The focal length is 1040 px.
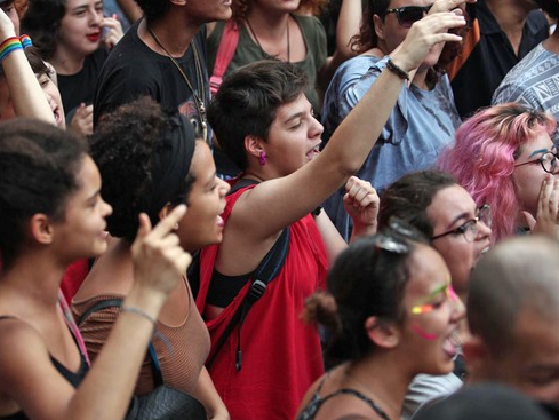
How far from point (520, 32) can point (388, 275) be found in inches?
143

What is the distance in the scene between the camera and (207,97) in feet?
14.4

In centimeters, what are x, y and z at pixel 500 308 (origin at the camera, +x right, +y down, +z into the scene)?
(45, 20, 212)

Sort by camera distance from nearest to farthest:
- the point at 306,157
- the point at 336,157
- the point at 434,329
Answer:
the point at 434,329 < the point at 336,157 < the point at 306,157

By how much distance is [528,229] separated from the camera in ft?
13.3

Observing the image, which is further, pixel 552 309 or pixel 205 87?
pixel 205 87

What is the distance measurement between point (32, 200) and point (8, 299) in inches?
9.7

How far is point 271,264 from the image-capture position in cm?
347

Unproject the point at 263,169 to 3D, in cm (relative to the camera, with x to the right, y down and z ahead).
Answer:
(-6, -14, 370)

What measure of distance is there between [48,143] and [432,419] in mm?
1289

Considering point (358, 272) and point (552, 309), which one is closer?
point (552, 309)

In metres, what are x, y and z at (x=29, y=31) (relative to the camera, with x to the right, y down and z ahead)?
(-1.37, -0.97, 5.69)

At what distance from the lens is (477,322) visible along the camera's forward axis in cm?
218

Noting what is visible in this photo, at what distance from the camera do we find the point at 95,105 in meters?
4.12

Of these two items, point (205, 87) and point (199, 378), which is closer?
point (199, 378)

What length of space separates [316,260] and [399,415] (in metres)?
1.11

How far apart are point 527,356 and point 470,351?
0.18m

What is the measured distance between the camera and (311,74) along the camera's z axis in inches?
217

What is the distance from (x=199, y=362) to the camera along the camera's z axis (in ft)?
10.3

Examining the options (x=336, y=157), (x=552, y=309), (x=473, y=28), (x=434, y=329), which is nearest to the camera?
(x=552, y=309)

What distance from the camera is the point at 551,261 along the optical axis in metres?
2.10

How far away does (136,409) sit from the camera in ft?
9.50

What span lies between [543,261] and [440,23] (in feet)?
4.70
